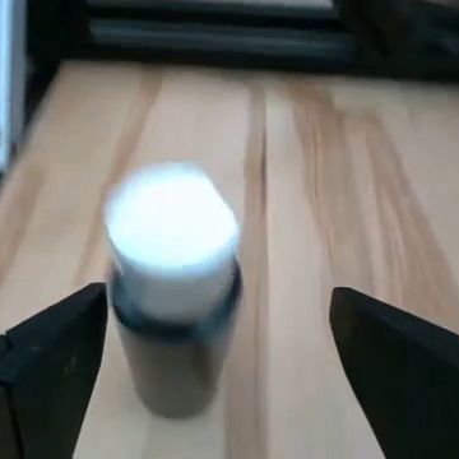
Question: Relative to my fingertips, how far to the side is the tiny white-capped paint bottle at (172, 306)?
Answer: 1.2 cm left.

